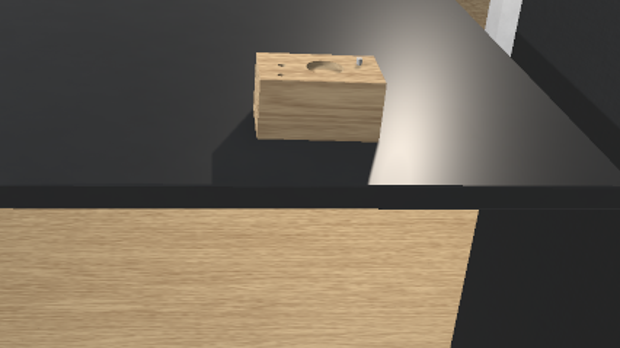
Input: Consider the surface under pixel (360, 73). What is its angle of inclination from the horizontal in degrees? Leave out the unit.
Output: 0
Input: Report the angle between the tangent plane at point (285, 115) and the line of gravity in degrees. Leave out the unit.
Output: 0
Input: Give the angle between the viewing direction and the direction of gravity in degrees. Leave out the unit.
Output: 63
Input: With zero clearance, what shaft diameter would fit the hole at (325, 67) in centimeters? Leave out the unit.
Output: 4
